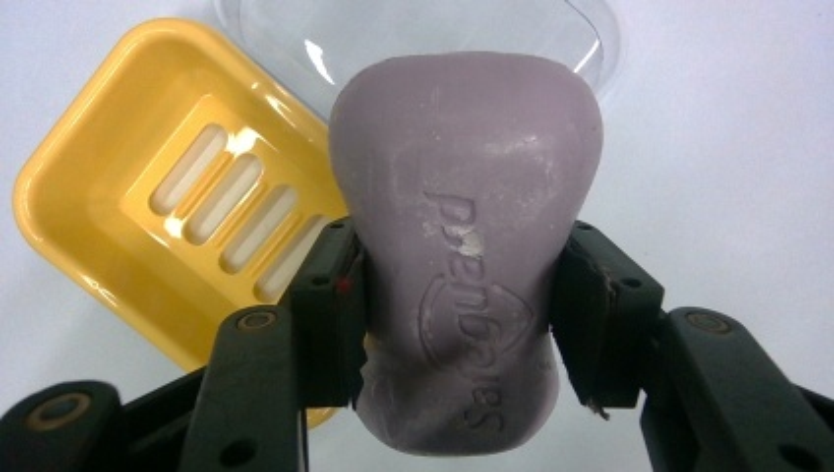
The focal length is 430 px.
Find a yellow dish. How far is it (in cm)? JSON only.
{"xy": [178, 199], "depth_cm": 16.4}
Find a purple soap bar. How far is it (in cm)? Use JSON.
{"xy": [467, 128], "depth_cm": 6.7}
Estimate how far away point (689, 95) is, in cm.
17.0
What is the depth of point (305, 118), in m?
0.138
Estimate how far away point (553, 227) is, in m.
0.073
